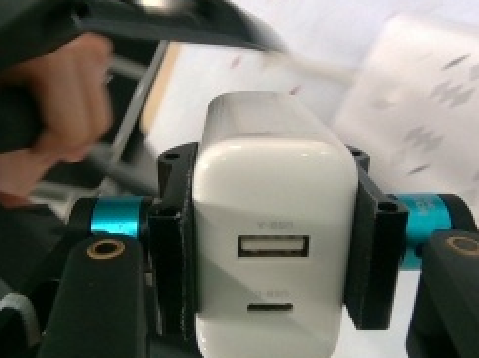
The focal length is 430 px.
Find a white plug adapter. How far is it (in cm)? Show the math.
Pixel: (274, 182)
Edges: (196, 232), (349, 232)
Span in the image = 349 - 196 = 153 px
Actual span ≈ 3.1 cm
Depth = focal length × actual span / span in the image = 430 × 3.1 / 153 = 8.7 cm
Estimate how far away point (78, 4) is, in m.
0.11
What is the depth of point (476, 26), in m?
0.23
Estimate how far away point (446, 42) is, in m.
0.21
